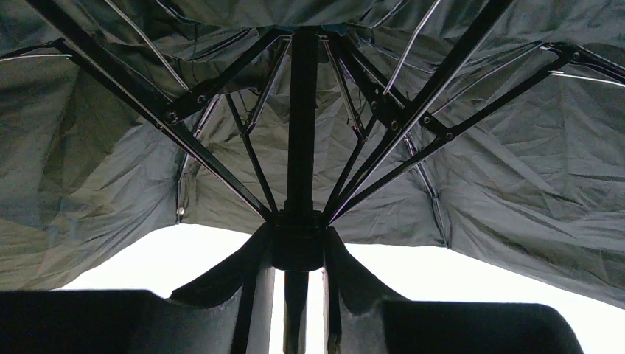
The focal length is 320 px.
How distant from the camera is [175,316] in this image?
0.042 meters

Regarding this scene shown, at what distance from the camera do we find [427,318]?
33 millimetres

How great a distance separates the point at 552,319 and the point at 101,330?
0.046 m

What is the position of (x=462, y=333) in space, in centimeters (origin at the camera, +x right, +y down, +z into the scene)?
(1.5, 1.5, 3.1)

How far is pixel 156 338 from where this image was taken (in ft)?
0.132

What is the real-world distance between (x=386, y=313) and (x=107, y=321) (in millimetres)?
30

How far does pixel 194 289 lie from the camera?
7.5 centimetres

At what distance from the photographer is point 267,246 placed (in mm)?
113

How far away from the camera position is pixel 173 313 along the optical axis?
0.136 ft

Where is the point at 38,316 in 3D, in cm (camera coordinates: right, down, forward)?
(-2.8, 1.4, 3.2)

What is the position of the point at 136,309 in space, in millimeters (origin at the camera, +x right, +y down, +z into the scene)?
(-21, 15, 36)

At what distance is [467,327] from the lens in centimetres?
3.2

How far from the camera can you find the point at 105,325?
3.2 centimetres

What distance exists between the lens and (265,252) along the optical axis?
0.107 metres
